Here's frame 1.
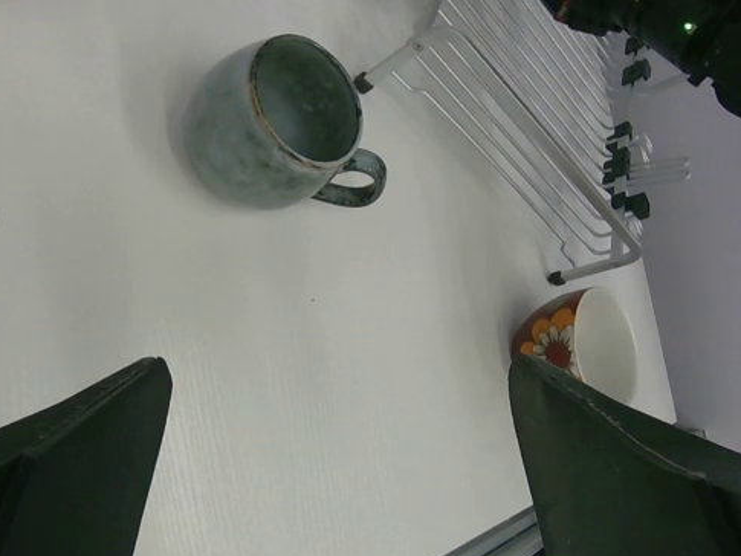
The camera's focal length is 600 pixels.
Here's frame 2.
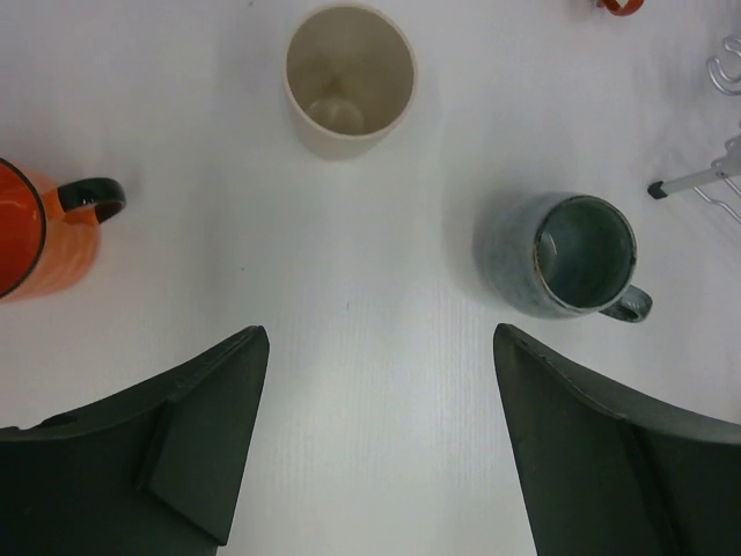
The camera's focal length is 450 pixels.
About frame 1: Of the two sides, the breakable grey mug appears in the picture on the left.
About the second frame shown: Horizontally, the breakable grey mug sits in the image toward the right.
